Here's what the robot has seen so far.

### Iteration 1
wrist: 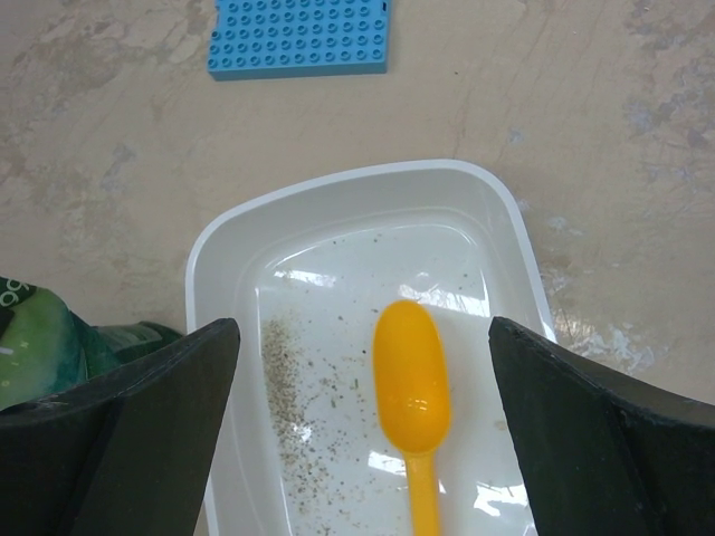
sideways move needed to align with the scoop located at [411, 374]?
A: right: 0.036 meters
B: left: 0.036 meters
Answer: A

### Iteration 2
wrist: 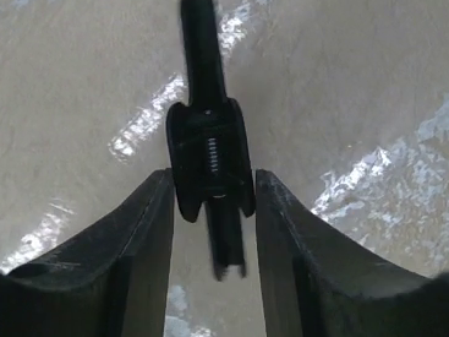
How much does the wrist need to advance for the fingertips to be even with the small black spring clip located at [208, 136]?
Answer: 0.015 meters.

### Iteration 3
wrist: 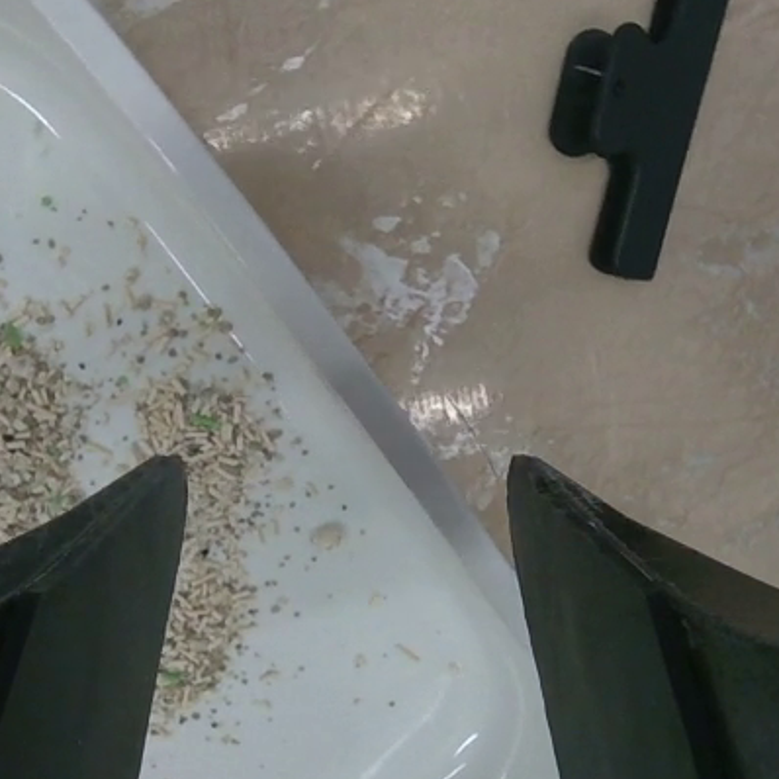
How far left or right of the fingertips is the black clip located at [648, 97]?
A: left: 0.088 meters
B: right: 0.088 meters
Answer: B

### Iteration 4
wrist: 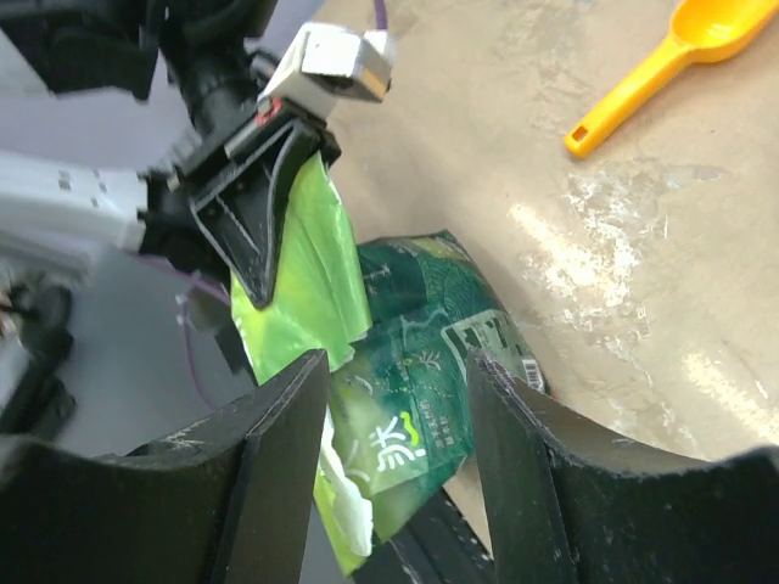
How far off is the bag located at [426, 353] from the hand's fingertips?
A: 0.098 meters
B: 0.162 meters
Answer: B
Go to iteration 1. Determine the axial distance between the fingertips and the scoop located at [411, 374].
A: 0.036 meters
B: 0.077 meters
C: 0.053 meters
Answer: B
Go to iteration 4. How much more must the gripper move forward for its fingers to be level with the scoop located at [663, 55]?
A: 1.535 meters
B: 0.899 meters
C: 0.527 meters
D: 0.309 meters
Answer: D
